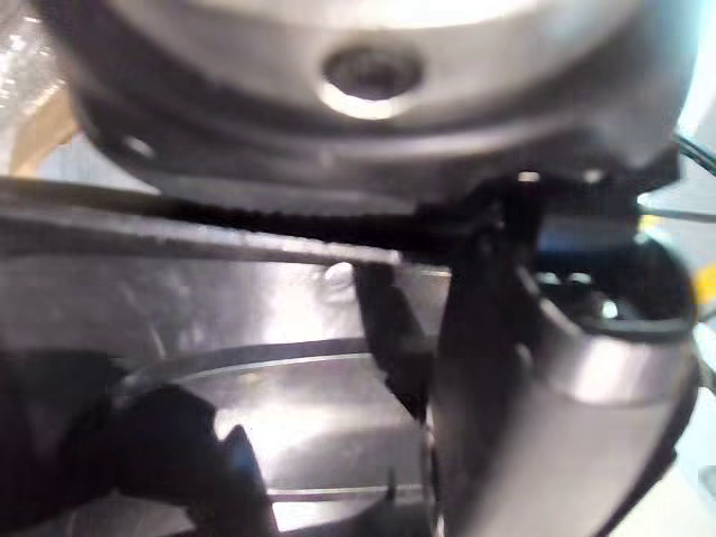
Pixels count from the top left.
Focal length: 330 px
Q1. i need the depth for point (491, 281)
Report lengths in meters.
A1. Depth: 0.055 meters.

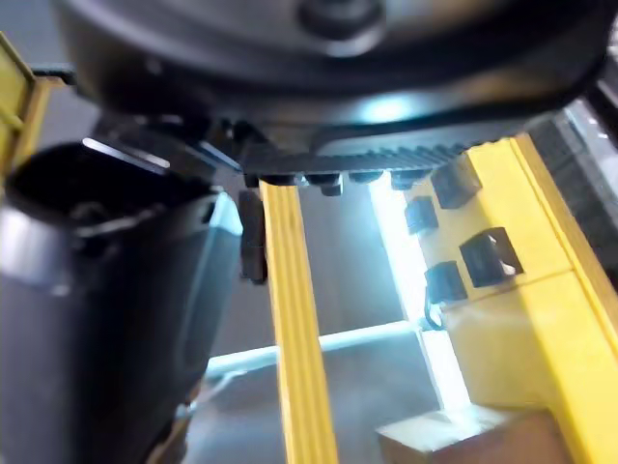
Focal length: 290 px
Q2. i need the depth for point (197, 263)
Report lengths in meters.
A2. Depth: 0.063 meters.

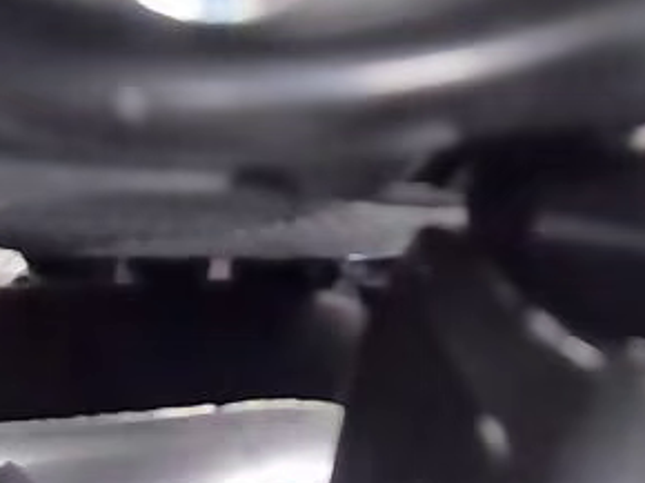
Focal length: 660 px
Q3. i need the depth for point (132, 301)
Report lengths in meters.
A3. Depth: 0.106 meters.

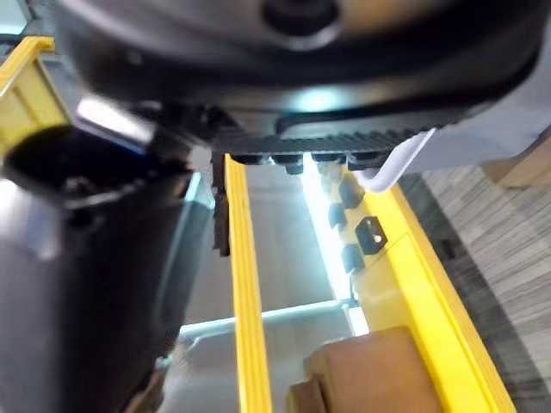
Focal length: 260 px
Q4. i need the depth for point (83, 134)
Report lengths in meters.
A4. Depth: 0.054 meters.

